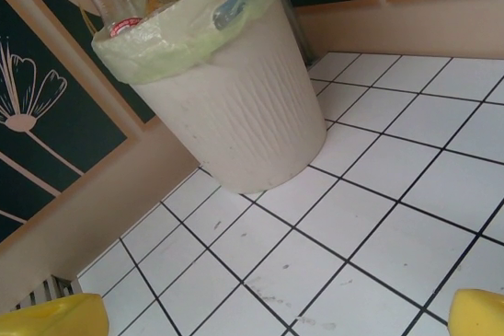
Would moving the gripper 31 cm in its pointing direction leave it still before the cream bin at pixel (243,100)?
Options: Yes | No
Yes
The cream bin at pixel (243,100) sideways from the fingers: how far?
Options: 3.7 cm to the right | 3.7 cm to the left
3.7 cm to the left
